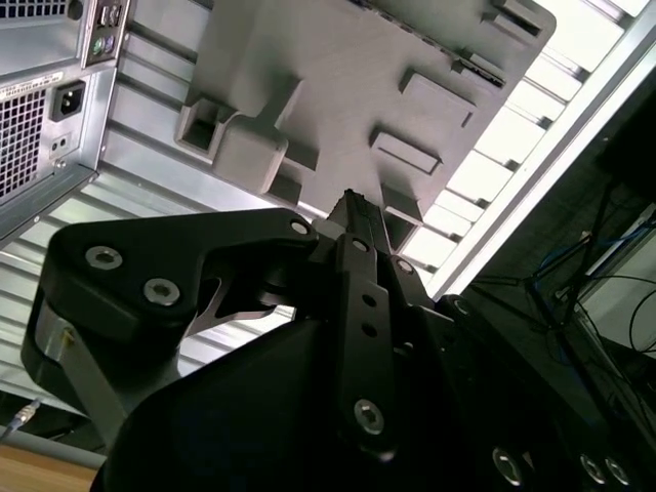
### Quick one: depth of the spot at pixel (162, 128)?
About 13.0 in from the camera.

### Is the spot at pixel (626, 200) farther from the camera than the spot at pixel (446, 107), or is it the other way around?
That would be the spot at pixel (626, 200).

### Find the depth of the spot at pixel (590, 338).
Somewhere near 44.7 in.

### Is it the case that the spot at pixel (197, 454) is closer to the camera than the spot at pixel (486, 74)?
Yes.

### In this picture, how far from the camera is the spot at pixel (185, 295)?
It's about 3.0 in away.

